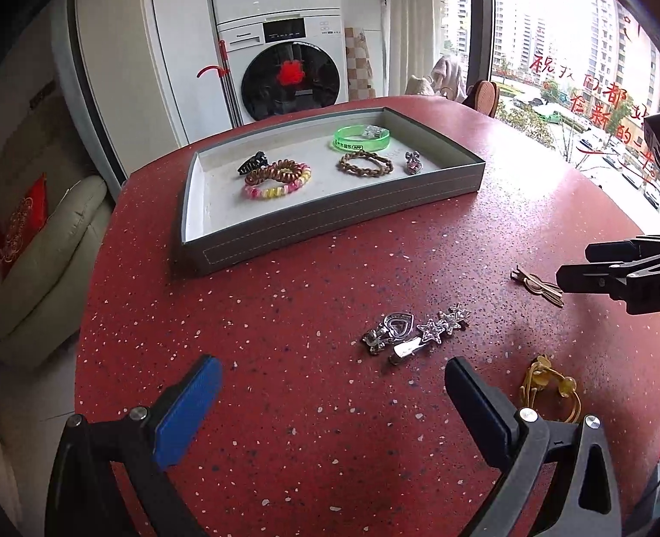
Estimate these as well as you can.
Which is closer: the point at column 359, row 60, the pink brooch located at column 412, row 163? Answer in JSON.
=> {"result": "pink brooch located at column 412, row 163"}
distance camera the grey tray located at column 329, row 219
[mm] Answer in JSON.
=> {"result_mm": 209}
Kindly provide the distance between the pink brooch located at column 412, row 163 and the washing machine located at column 291, row 59. [mm] Answer in JSON.
=> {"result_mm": 1153}
90 mm — is the point at column 433, row 366 closer than that to the camera? Answer in JSON.
=> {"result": false}
Give the depth of the washing machine located at column 291, row 59 relative to the camera. [mm] Answer in JSON.
=> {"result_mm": 965}
camera distance: the point at column 256, row 356 less than the point at column 516, row 227? Answer in JSON.
=> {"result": true}
Which is at less depth: the point at column 196, row 71 or the point at column 298, row 79? Answer in JSON.
=> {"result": "point at column 196, row 71"}
